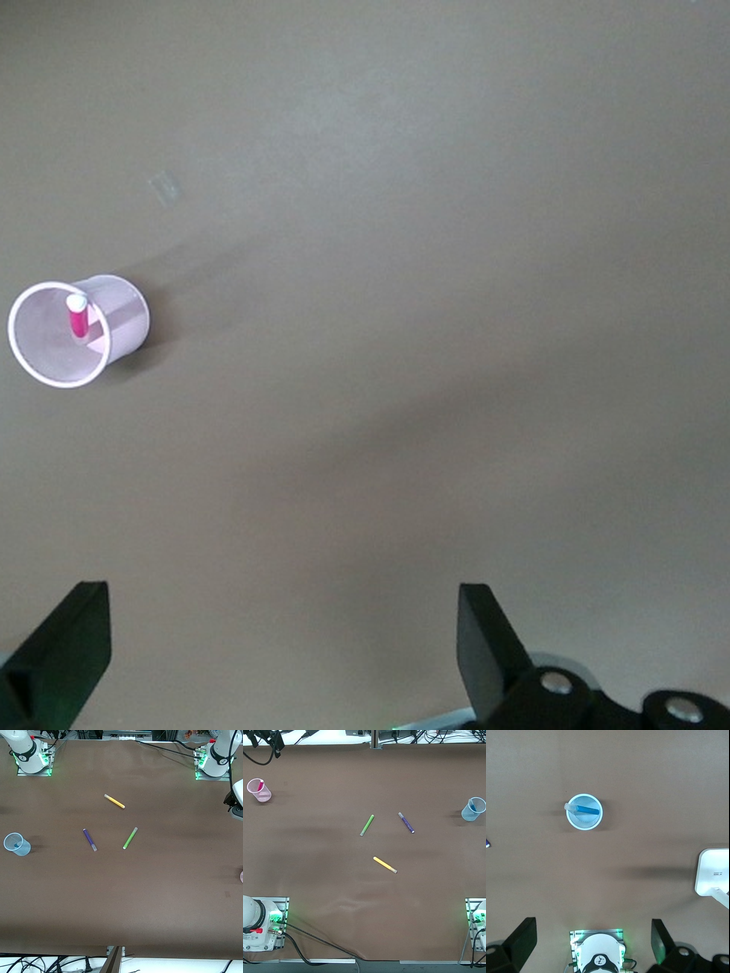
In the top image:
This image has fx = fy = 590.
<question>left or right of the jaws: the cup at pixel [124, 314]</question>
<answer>left</answer>
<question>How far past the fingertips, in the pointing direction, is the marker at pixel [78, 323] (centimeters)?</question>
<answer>37.8 cm</answer>
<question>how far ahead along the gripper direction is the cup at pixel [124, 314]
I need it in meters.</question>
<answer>0.366 m</answer>
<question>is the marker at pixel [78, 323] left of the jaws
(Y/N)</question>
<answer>Y</answer>
